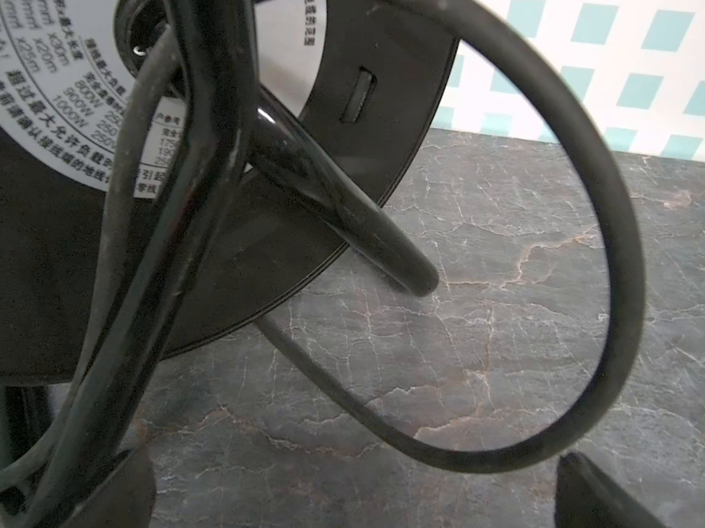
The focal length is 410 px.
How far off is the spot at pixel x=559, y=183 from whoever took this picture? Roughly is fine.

Around 0.34 metres.

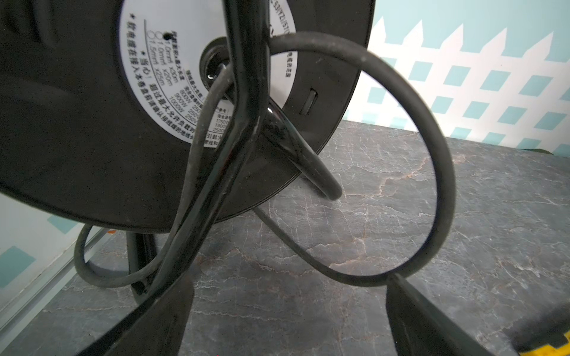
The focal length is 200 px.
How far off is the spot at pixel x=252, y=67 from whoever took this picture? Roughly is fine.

Around 0.09 metres.

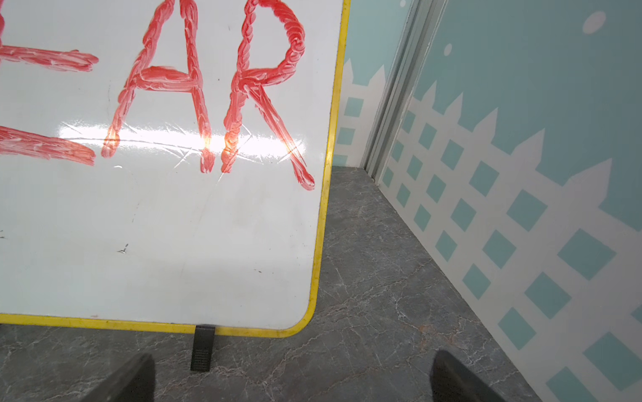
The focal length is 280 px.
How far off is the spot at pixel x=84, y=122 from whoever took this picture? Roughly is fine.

Around 0.18 metres.

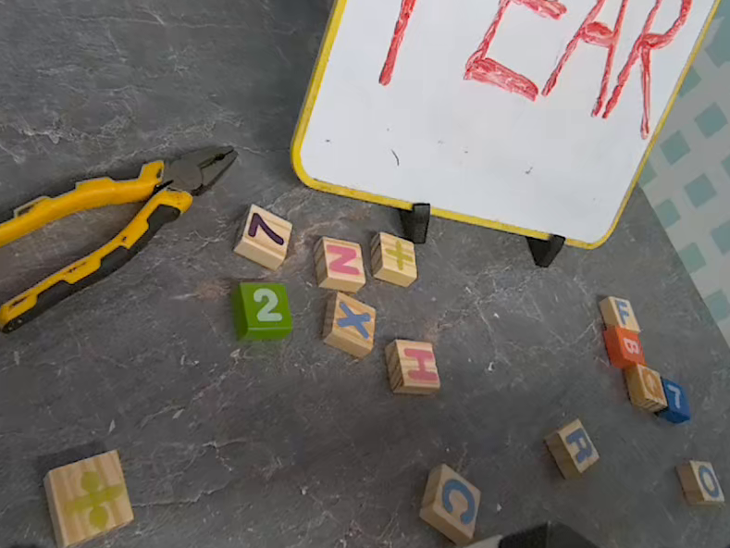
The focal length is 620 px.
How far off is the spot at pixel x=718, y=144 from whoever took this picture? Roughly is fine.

Around 0.74 metres.

